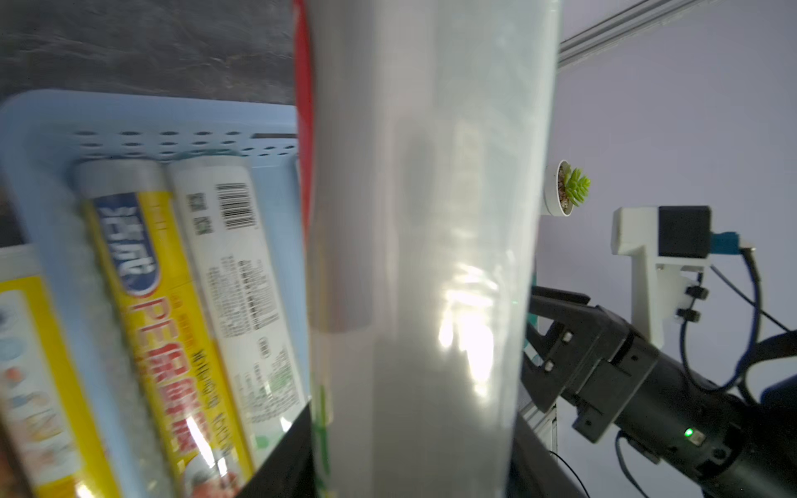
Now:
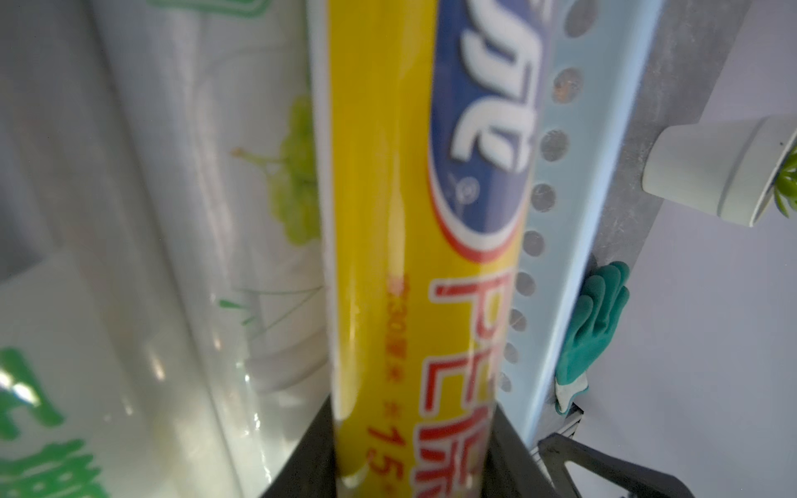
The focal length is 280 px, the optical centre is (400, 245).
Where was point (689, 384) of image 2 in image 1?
hidden
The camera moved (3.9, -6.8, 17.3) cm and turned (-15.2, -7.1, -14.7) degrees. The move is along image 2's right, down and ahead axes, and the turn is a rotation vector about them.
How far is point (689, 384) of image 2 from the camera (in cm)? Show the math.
In image 1: hidden, so can't triangulate
Depth by eye ≈ 39.1 cm
